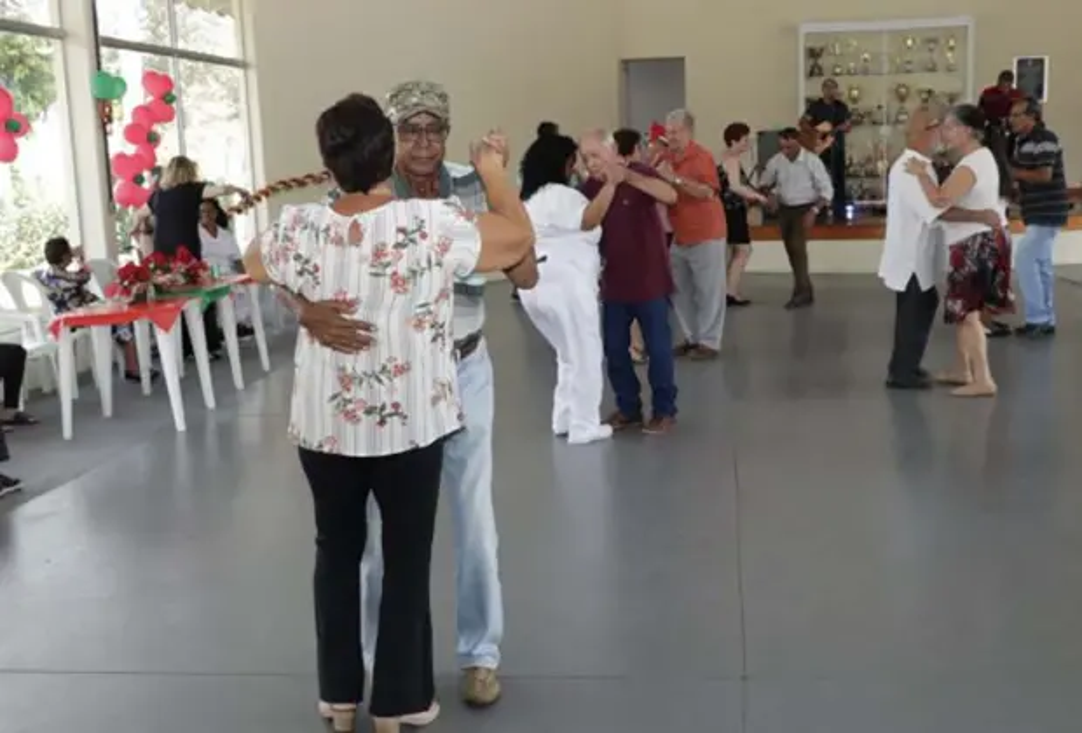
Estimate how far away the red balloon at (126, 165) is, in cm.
854.7
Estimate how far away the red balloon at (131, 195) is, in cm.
855.5
